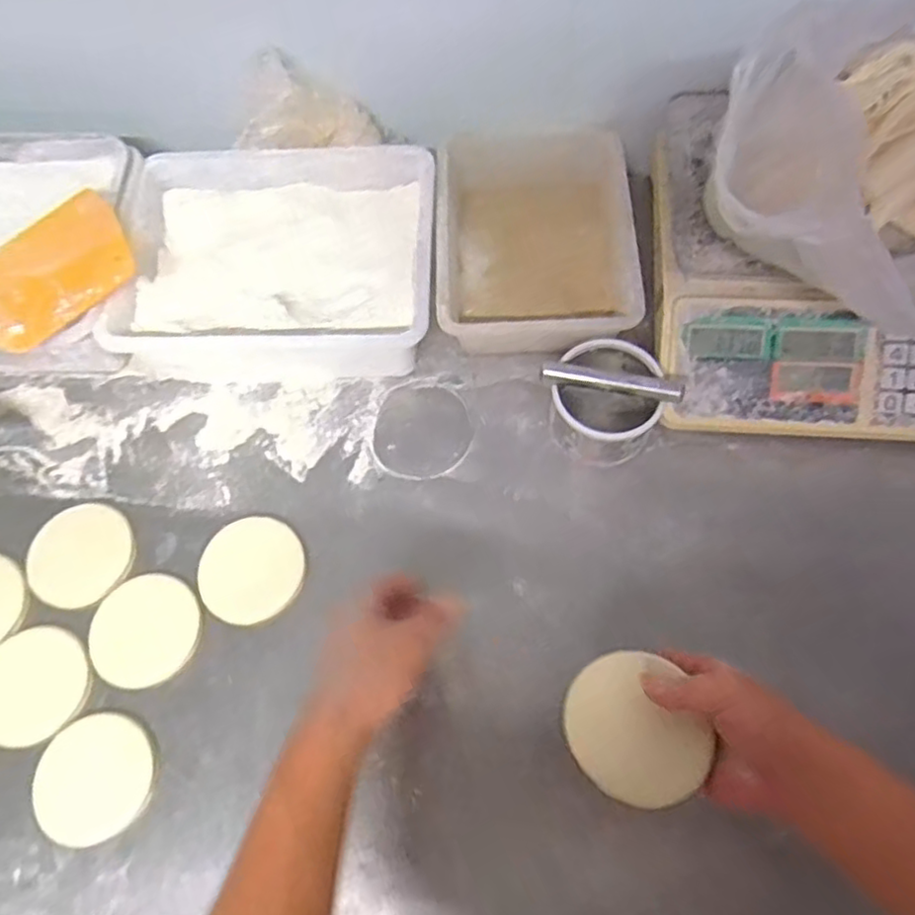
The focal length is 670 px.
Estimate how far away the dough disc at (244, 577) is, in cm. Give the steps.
Edges: (250, 515), (250, 626)
Physical span ≈ 10.6 cm
Span in the image = 626 - 515 = 111 px
Distance from the camera = focal length · physical span / span in the image = 670 · 10.6 / 111 = 64.0 cm
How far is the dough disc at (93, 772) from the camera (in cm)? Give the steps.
Edges: (93, 713), (93, 846)
Physical span ≈ 11.3 cm
Span in the image = 846 - 713 = 133 px
Distance from the camera = focal length · physical span / span in the image = 670 · 11.3 / 133 = 56.9 cm
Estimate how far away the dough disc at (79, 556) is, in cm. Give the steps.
Edges: (26, 556), (134, 556)
Physical span ≈ 10.6 cm
Span in the image = 134 - 26 = 108 px
Distance from the camera = focal length · physical span / span in the image = 670 · 10.6 / 108 = 65.8 cm
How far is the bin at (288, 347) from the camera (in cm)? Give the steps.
Edges: (94, 323), (429, 323)
Physical span ≈ 36.3 cm
Span in the image = 429 - 94 = 335 px
Distance from the camera = focal length · physical span / span in the image = 670 · 36.3 / 335 = 72.6 cm
